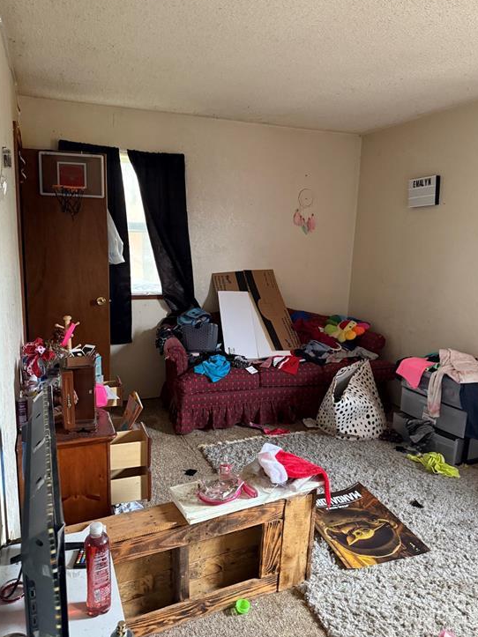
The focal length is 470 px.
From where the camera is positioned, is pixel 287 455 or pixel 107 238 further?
pixel 107 238

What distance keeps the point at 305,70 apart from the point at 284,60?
22 centimetres

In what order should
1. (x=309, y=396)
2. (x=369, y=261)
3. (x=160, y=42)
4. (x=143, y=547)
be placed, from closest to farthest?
(x=143, y=547) < (x=160, y=42) < (x=309, y=396) < (x=369, y=261)

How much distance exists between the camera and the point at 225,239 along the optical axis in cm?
432

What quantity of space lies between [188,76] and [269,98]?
0.71 meters

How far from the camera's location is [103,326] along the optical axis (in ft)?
12.1

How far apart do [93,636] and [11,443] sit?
0.93m

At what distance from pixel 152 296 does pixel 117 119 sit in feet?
4.83

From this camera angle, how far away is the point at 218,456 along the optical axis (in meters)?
3.13

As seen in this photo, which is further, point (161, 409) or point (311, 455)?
point (161, 409)

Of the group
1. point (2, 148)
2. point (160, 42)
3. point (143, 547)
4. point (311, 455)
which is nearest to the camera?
point (143, 547)

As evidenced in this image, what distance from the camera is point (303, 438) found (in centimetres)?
345

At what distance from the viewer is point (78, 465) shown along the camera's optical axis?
184 centimetres

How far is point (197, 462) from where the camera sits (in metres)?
3.06

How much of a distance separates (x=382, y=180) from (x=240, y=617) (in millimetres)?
3772

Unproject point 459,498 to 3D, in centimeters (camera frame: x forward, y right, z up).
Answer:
(274, 130, -106)

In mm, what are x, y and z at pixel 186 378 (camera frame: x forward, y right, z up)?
(3460, -390, -446)

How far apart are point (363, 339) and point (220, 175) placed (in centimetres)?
196

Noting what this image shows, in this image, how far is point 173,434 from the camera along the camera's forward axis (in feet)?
11.5

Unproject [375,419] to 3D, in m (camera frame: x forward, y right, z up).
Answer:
(3.53, 1.03, -0.77)

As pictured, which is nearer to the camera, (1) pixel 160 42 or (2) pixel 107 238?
(1) pixel 160 42

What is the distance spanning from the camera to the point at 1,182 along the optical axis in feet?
6.13

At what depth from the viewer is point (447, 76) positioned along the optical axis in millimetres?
2878
